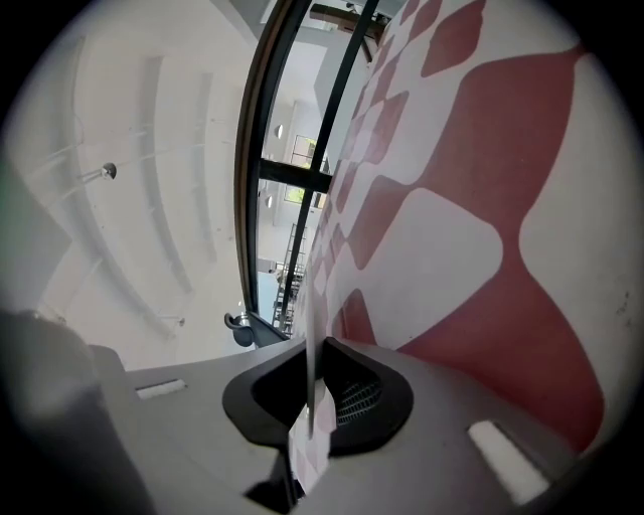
Which one is closer up, the point at (258,337) or the point at (396,174)? Tell me briefly.
The point at (396,174), it seems.

How far are the point at (344,336) and the point at (194,194) from each other? Tell me briefly.
Just about 461.1 centimetres.

how far apart the point at (326,253) and the point at (412,281)
Tell me briefly.
They're about 21.2 centimetres apart.

At what distance from the camera does the point at (412,281) appear? Tell me briefly.
About 7.8 centimetres.

